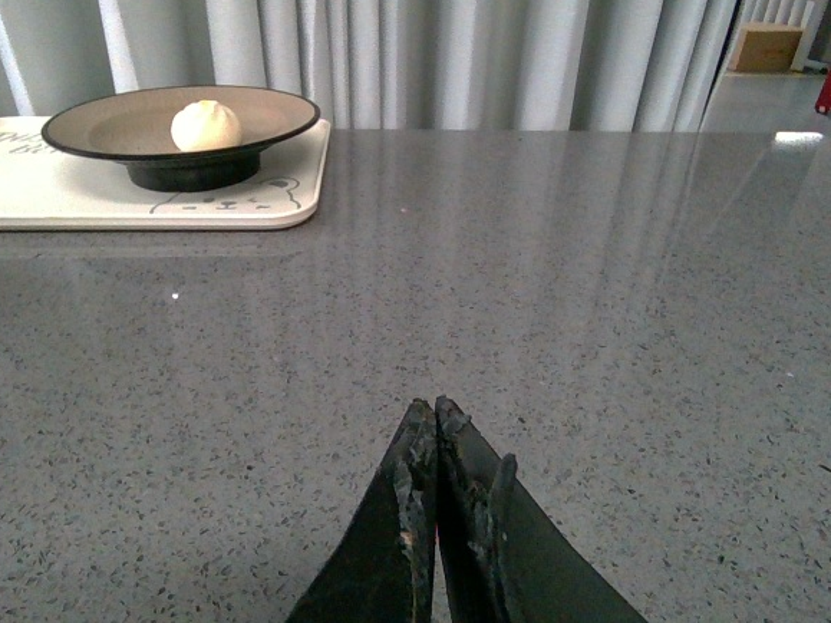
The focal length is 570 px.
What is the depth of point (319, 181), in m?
0.462
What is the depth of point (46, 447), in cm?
23.1
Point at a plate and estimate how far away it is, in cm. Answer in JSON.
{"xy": [124, 128], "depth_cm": 51.2}
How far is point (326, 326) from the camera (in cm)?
30.9
